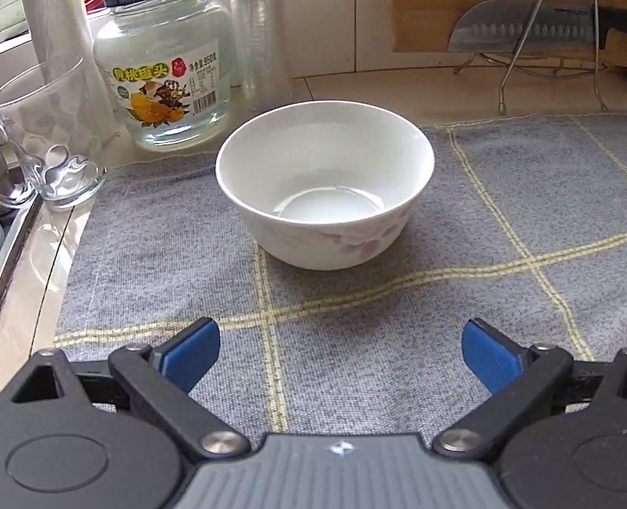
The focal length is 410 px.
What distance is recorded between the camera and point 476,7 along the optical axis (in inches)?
10.61

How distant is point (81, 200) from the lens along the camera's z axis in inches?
10.53

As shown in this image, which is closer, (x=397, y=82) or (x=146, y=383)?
(x=146, y=383)

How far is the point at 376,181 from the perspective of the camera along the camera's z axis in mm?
236

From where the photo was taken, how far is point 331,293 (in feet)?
0.652

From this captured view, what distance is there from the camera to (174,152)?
30.1 cm

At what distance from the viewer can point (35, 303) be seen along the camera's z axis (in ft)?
0.670

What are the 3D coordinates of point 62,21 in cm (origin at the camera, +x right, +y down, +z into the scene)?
(-20.5, -17.9, 23.7)

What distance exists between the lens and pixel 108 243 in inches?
9.17

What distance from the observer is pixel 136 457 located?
50 mm

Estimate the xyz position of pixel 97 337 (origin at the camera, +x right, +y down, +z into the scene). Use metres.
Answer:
(-0.112, 0.044, 0.186)

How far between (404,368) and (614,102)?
16.37 inches

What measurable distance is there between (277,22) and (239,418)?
29.5cm

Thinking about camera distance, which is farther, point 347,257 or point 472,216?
point 472,216

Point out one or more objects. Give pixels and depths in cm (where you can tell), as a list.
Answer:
- single white bowl (324, 194): 24.8 cm
- grey checked cloth (537, 210): 23.2 cm
- cleaver (537, 25): 28.0 cm
- glass mug (44, 134)
- glass jar (164, 52)

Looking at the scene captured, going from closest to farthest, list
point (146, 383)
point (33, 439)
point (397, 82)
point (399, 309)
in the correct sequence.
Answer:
point (33, 439) < point (146, 383) < point (399, 309) < point (397, 82)

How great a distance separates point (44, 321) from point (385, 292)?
192 mm

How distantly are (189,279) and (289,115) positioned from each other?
4.33 inches
